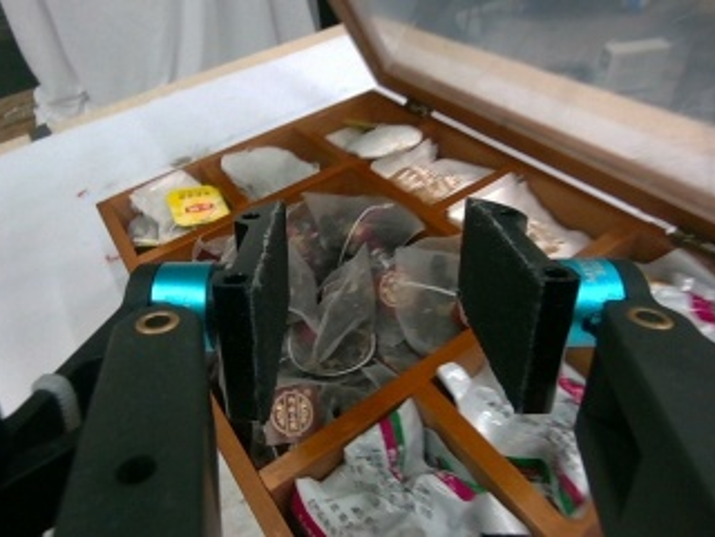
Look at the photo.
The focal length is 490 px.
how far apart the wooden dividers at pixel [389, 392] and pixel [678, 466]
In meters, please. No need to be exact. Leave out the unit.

0.11

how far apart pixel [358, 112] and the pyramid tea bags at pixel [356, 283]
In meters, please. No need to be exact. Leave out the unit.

0.17

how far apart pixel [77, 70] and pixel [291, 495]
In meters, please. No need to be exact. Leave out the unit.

1.73

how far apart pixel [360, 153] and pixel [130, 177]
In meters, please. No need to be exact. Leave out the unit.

0.21

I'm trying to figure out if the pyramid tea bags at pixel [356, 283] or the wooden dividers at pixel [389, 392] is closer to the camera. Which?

wooden dividers

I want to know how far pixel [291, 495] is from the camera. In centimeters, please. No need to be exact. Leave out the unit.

15

